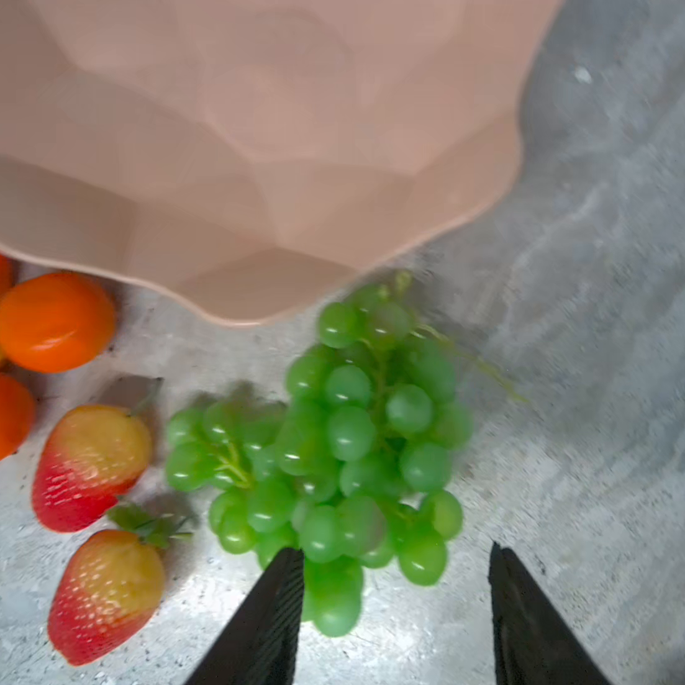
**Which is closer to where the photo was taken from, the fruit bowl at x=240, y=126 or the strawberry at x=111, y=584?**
The strawberry

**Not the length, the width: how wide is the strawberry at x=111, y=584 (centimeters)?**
3.9 centimetres

